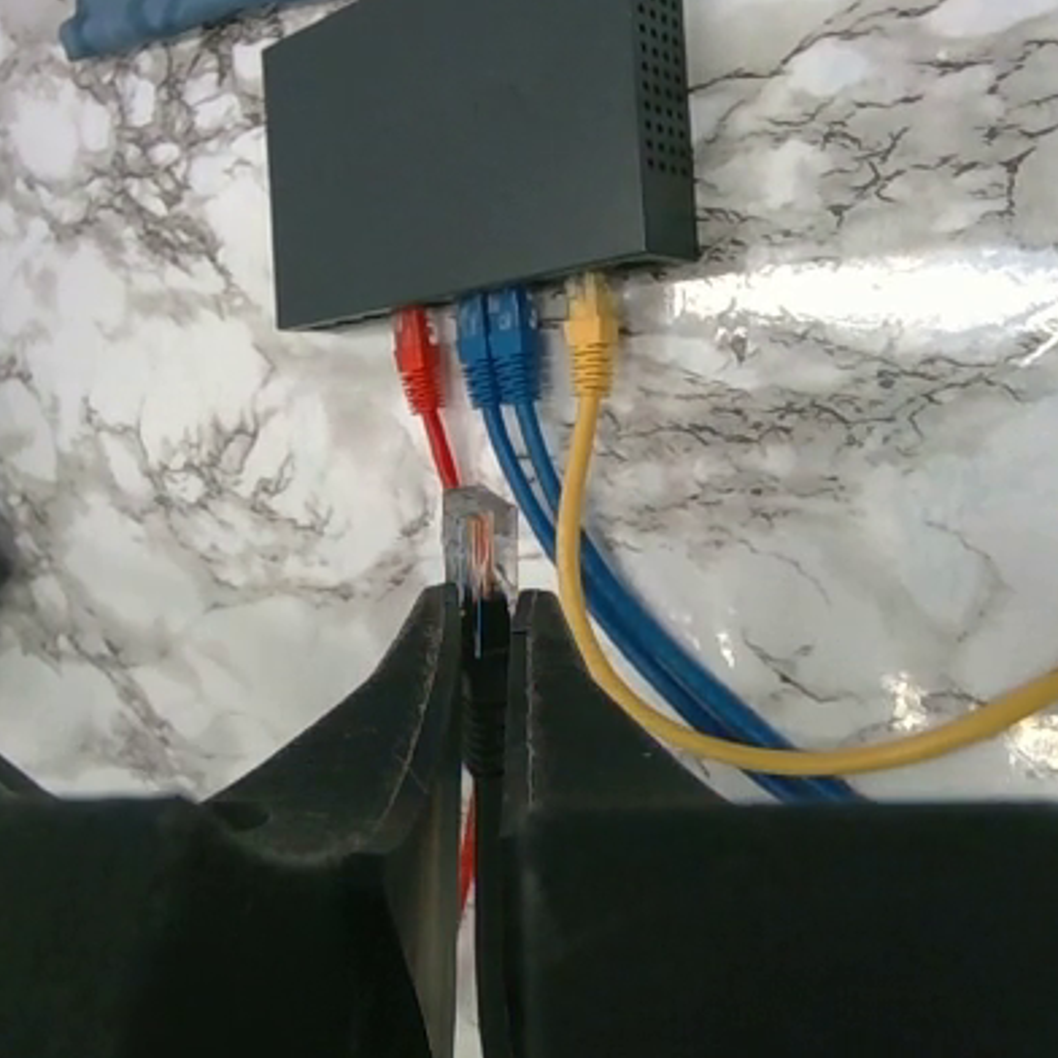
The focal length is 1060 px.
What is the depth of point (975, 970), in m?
0.030
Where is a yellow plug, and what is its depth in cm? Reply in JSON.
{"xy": [589, 330], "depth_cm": 29.0}
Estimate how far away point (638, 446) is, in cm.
30.3
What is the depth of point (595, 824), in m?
0.034
